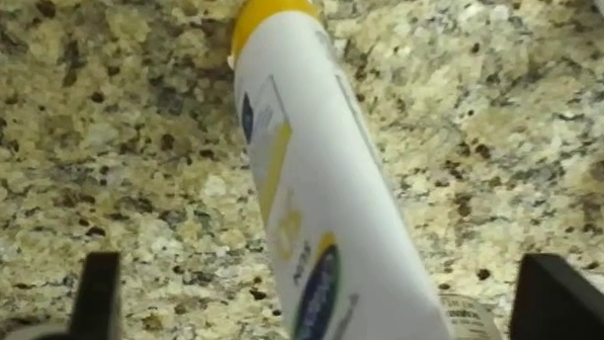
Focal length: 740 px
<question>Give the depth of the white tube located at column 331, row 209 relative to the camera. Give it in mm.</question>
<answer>In this image, the depth of the white tube located at column 331, row 209 is roughly 152 millimetres.</answer>
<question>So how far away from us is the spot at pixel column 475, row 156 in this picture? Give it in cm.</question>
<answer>Looking through the camera, the spot at pixel column 475, row 156 is about 29.9 centimetres away.</answer>
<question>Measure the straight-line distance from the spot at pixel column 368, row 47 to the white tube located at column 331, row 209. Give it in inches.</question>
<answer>The actual distance between the spot at pixel column 368, row 47 and the white tube located at column 331, row 209 is close to 4.8 inches.</answer>
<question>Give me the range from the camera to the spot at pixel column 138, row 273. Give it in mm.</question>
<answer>The spot at pixel column 138, row 273 is at a depth of 304 millimetres.</answer>
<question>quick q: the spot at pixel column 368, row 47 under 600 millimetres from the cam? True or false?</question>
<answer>true</answer>
